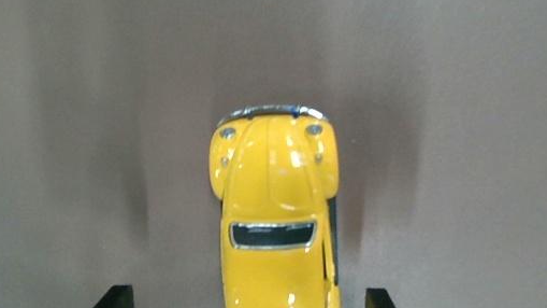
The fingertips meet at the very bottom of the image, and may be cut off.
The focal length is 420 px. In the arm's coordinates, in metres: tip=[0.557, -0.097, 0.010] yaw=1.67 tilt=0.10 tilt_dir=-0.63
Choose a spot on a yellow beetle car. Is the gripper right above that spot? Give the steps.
Yellow beetle car: at (278, 259)
Going straight down, the gripper lands at: (253, 298)
Gap right in the image ≈ 0.012 m
Gap up in the image ≈ 0.028 m
Image right, in the arm's axes = (cos(yaw), sin(yaw)) = (cos(1.67), sin(1.67)) = (-0.099, 0.995)
Image up, in the arm's axes = (-sin(yaw), cos(yaw)) = (-0.995, -0.099)
Move = gap right × image right + gap up × image up = 0.012 × (-0.099, 0.995) + 0.028 × (-0.995, -0.099) = (-0.029, 0.009) m
Goal = tip + move = (0.557, -0.097) + (-0.029, 0.009) = (0.528, -0.088) m
Distance to move = √((-0.029)² + 0.009²) = 0.030 m
Lined up (within 0.02 m)? 0.030 ≥ 0.02, so no
